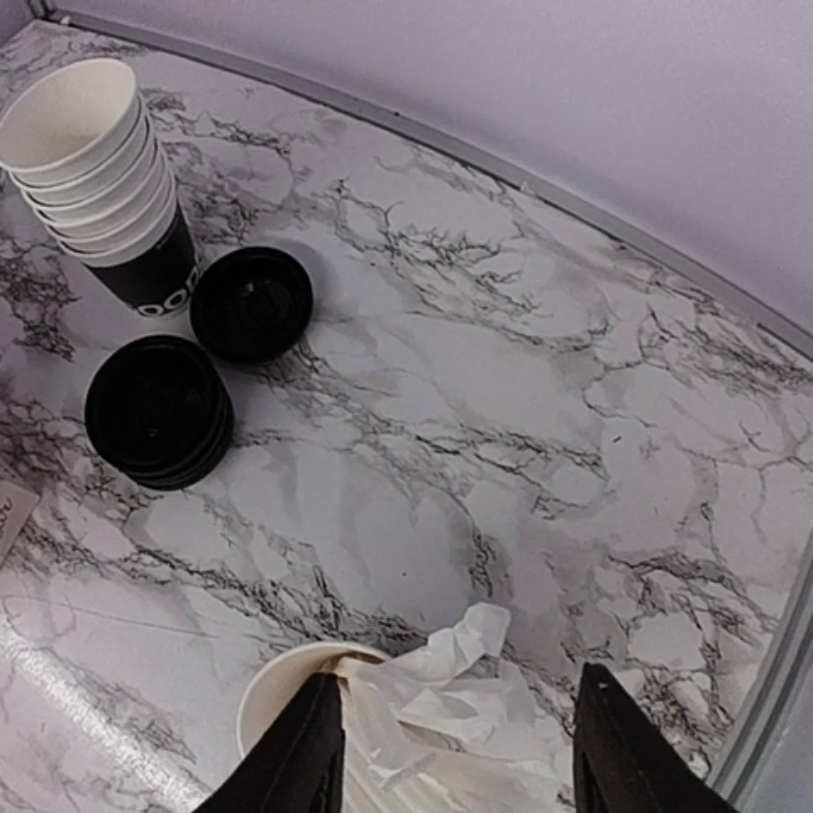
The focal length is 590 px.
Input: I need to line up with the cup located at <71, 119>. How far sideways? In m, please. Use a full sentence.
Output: Laterally, the cup located at <71, 119> lies away from the gripper tips by 0.218 m left.
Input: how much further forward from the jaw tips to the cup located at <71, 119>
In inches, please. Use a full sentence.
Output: The axial distance from the jaws to the cup located at <71, 119> is 9.6 in.
